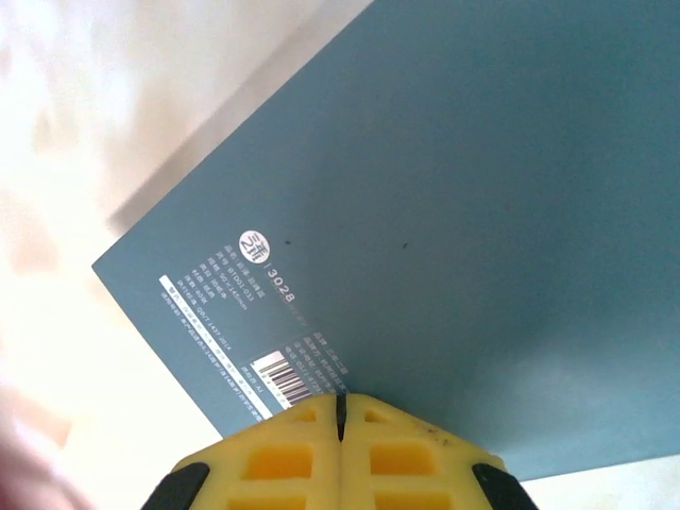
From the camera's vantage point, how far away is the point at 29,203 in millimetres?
121

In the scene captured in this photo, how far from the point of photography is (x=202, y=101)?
0.297 feet

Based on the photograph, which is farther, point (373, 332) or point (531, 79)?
point (373, 332)

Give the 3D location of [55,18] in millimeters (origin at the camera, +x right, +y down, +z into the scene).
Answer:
(-65, -55, 95)

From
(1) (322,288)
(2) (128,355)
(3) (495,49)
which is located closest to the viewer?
(3) (495,49)

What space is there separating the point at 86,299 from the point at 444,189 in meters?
0.11

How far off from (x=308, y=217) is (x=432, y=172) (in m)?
0.03

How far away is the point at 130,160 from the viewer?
0.338 feet

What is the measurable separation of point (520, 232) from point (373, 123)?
0.105 feet

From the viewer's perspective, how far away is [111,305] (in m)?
0.13

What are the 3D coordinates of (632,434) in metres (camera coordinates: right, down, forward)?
(0.057, 0.034, 0.080)

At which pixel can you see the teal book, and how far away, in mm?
(478, 213), 74 mm

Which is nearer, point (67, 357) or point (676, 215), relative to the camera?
point (676, 215)

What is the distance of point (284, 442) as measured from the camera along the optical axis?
7.0cm

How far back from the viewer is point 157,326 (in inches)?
4.18

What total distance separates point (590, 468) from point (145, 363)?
0.12m

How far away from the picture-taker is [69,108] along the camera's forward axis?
10.3 cm

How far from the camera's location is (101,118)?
0.331 feet
